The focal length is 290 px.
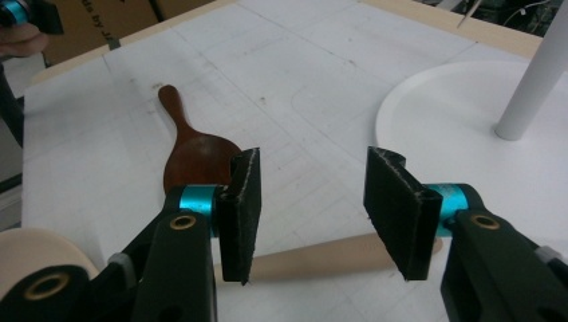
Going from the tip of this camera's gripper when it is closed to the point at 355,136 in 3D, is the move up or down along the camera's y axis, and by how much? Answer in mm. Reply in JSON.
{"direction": "up", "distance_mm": 29}

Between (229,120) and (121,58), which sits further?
(121,58)

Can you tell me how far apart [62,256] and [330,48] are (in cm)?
35.3

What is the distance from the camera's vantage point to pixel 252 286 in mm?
194

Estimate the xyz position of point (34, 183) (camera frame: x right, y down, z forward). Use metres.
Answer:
(-0.258, 0.024, 0.298)

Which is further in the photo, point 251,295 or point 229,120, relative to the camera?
point 229,120

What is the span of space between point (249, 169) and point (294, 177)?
0.161 metres

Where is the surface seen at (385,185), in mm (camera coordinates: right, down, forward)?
(31, 8, 90)

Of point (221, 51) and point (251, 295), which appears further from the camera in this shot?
point (221, 51)

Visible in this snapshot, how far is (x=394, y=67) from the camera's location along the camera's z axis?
0.331 meters

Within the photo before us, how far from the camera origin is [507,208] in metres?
0.191

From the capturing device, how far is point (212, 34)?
468mm

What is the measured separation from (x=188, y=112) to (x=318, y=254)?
0.765ft

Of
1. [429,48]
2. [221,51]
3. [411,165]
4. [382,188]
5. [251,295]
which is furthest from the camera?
[221,51]

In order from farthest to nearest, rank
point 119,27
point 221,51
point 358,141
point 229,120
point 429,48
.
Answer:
point 119,27, point 221,51, point 429,48, point 229,120, point 358,141

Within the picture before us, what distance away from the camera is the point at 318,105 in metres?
0.308

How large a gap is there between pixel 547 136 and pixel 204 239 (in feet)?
0.902

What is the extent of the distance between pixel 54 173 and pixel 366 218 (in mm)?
315

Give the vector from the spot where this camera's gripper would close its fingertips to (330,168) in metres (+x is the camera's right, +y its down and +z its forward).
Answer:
(0.030, 0.000, 0.137)

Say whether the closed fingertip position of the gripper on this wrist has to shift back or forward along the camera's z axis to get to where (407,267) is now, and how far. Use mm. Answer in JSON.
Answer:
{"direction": "back", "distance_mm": 36}

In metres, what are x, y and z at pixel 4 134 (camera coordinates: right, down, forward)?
(-1.527, -0.138, 1.582)

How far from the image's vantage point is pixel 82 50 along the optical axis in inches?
63.00

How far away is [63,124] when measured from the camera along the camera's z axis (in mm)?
363

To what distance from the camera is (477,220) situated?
6.7cm

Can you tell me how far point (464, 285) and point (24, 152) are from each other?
0.439 metres

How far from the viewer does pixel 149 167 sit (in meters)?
0.286

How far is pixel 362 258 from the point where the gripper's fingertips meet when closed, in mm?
94
